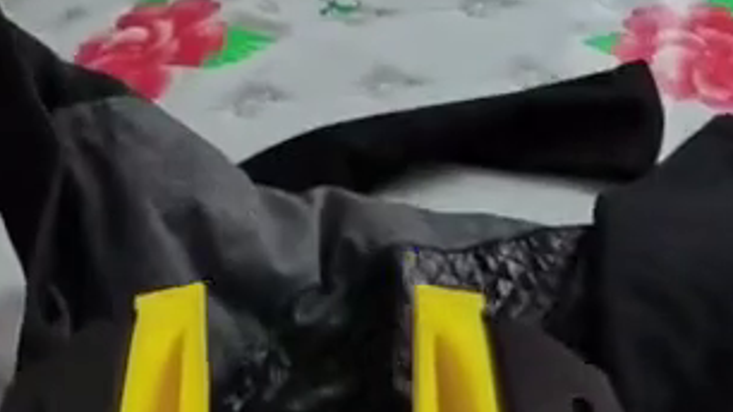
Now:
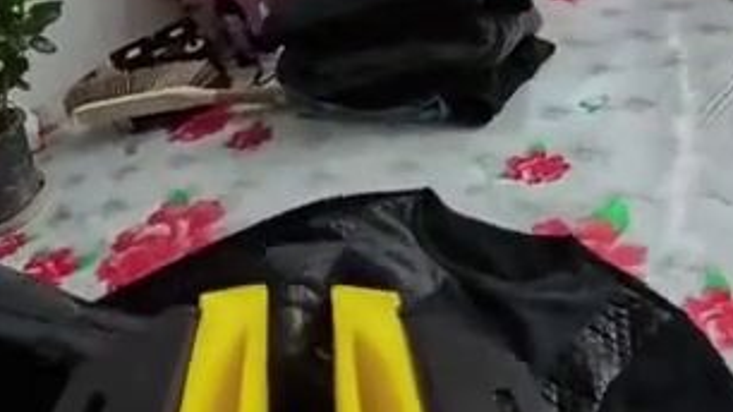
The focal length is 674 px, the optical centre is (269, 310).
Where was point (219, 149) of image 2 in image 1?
out of view
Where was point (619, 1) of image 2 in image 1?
out of view
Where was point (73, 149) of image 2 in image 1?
out of view
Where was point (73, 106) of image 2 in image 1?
out of view
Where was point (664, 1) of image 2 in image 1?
out of view
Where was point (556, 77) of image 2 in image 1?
out of view
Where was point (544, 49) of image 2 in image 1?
out of view
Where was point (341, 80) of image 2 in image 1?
out of view
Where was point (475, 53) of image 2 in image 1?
out of view
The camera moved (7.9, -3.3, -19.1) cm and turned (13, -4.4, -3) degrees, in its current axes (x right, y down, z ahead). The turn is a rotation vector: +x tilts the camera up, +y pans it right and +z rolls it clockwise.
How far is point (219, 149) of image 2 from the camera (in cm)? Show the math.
In image 1: out of view, so can't triangulate
Depth by eye ≈ 114.8 cm
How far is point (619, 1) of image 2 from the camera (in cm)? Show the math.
In image 1: out of view, so can't triangulate
Depth by eye ≈ 109.7 cm
